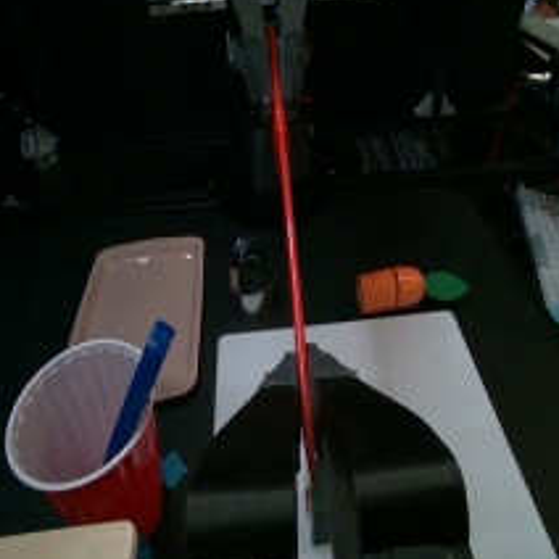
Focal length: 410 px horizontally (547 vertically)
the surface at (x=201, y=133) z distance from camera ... 80.3 cm
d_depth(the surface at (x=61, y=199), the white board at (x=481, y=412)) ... 34.7 cm
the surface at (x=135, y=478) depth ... 26.8 cm
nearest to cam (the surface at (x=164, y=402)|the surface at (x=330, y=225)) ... the surface at (x=164, y=402)
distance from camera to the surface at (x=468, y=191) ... 61.7 cm
